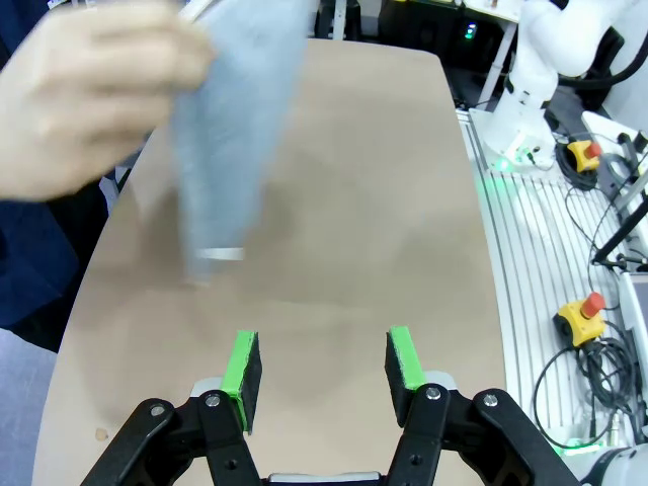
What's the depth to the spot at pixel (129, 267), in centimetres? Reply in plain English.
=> Relative to the camera, the spot at pixel (129, 267) sits at a depth of 47.8 centimetres.
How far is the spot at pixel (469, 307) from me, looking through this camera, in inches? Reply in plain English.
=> The camera is separated from the spot at pixel (469, 307) by 18.4 inches.
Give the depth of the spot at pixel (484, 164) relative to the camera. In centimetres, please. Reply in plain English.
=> The camera sees the spot at pixel (484, 164) at a depth of 82.2 centimetres.
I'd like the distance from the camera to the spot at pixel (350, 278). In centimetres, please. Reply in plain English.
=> The spot at pixel (350, 278) is at a depth of 48.5 centimetres.
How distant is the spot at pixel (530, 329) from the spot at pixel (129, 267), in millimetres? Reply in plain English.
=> The distance of the spot at pixel (129, 267) from the spot at pixel (530, 329) is about 688 millimetres.
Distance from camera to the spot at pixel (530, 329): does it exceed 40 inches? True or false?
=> False.
